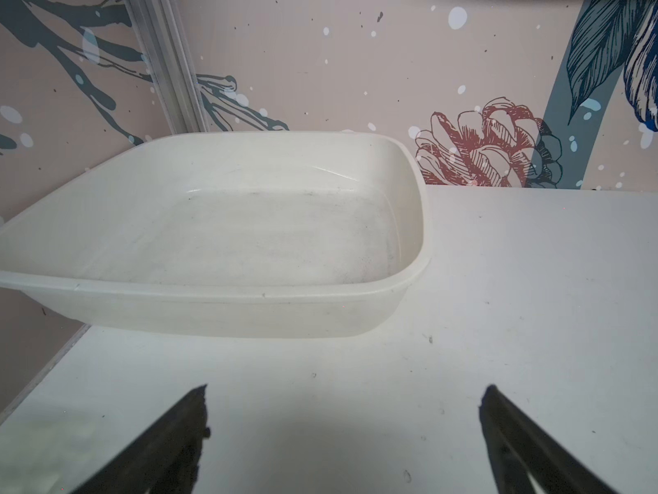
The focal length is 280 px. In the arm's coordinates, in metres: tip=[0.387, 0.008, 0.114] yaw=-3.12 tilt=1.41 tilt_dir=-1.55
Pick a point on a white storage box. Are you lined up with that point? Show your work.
White storage box: at (231, 234)
Where the gripper would land if lowered vertically: (345, 493)
Gap right in the image: about -0.142 m
Gap up in the image: about 0.239 m
Image right, in the arm's axes = (cos(yaw), sin(yaw)) = (cos(-3.12), sin(-3.12)) = (-1.000, -0.022)
Image up, in the arm's axes = (-sin(yaw), cos(yaw)) = (0.022, -1.000)
Move = gap right * image right + gap up * image up = -0.142 * (-1.000, -0.022) + 0.239 * (0.022, -1.000) = (0.147, -0.236) m
Goal = tip + move = (0.387, 0.008) + (0.147, -0.236) = (0.534, -0.228) m
Distance to move = sqrt(0.147^2 + (-0.236)^2) = 0.278 m
Lined up (within 0.02 m)? 0.278 >= 0.02, so no
